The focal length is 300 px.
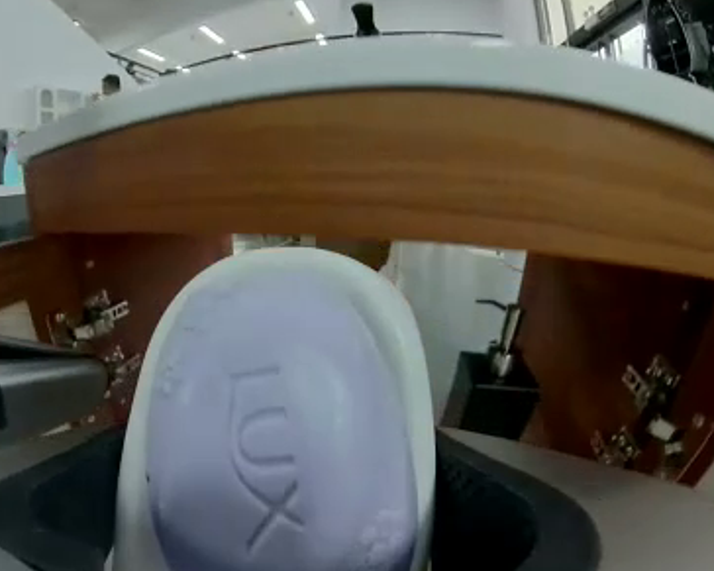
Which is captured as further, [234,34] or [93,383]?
[234,34]

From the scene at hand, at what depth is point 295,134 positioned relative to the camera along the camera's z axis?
133 millimetres

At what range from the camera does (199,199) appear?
0.482 feet

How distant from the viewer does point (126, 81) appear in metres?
3.10

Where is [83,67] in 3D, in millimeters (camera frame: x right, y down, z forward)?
(-3375, -2969, 2302)

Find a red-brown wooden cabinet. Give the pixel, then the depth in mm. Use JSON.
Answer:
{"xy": [403, 181], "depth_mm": 136}

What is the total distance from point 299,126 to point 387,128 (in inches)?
1.64

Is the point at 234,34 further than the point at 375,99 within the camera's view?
Yes

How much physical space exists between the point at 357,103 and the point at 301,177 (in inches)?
1.74

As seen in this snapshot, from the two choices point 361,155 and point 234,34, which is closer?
point 361,155

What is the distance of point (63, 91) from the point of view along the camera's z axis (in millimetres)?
2058

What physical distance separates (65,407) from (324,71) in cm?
20.0

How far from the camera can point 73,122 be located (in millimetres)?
137

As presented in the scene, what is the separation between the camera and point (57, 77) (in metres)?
1.97

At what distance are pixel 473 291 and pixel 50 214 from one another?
1450mm

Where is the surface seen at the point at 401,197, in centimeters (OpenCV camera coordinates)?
(2.1, -4.1, 13.8)

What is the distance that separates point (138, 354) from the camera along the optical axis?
1.014 ft

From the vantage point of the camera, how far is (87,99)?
2.44 meters

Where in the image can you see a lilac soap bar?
(275, 485)
